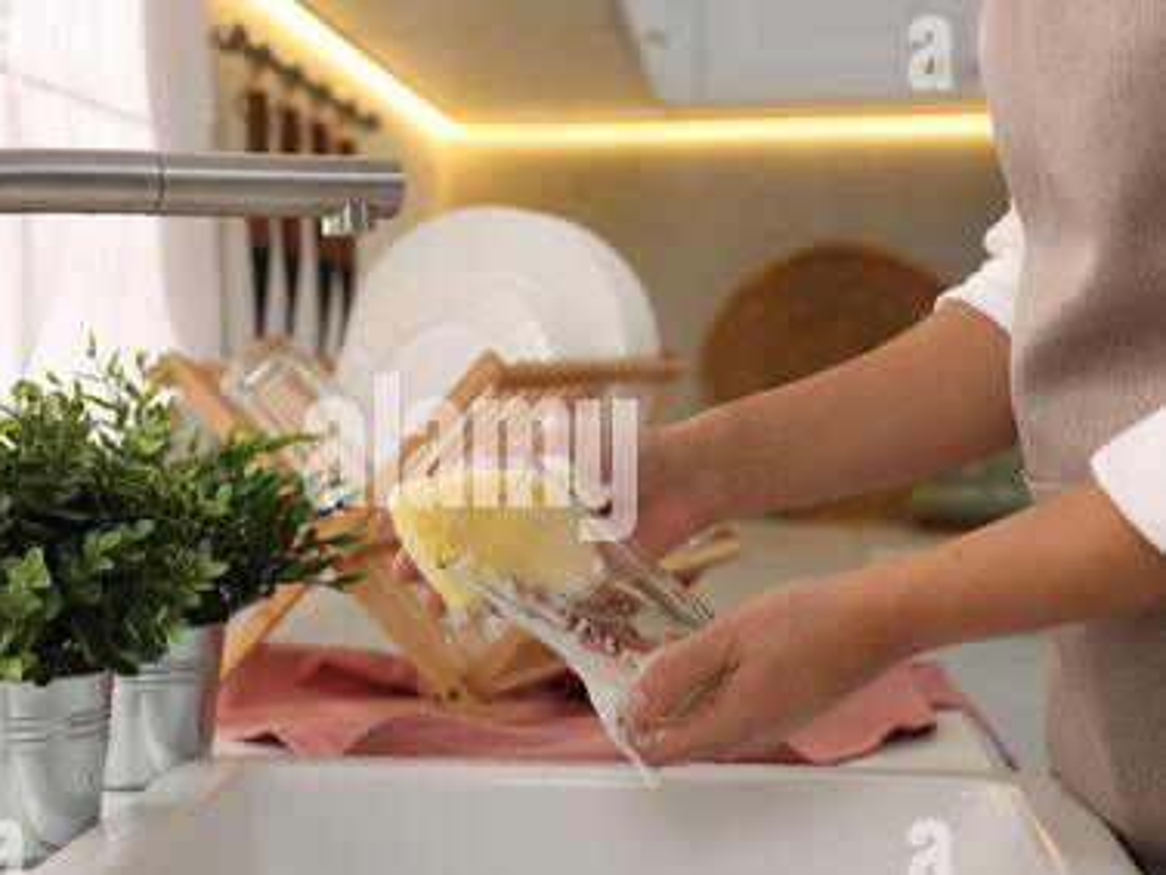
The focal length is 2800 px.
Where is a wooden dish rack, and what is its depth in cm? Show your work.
Location: (378, 539)
Edge pixels: (230, 626), (725, 527)
Apparent size = sqrt((725 - 230)^2 + (626 - 527)^2) = 505 px
True size: about 32.0 cm
Distance from the camera = focal length * true size / apparent size = 2800 * 32.0 / 505 = 177.4 cm
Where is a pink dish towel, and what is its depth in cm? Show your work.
Location: (514, 725)
Edge pixels: (224, 706), (978, 718)
Apparent size = sqrt((978 - 224)^2 + (718 - 706)^2) = 754 px
True size: about 46.0 cm
Distance from the camera = focal length * true size / apparent size = 2800 * 46.0 / 754 = 170.8 cm
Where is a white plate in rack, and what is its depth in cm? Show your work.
Location: (487, 304)
Edge pixels: (347, 335), (632, 273)
Apparent size = sqrt((632 - 347)^2 + (335 - 273)^2) = 292 px
True size: about 22.1 cm
Distance from the camera = focal length * true size / apparent size = 2800 * 22.1 / 292 = 211.9 cm
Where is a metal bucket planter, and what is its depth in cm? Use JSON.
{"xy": [20, 768], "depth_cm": 131.2}
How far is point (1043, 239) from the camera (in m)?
1.384
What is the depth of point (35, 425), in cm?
136.2
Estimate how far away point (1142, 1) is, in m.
1.292
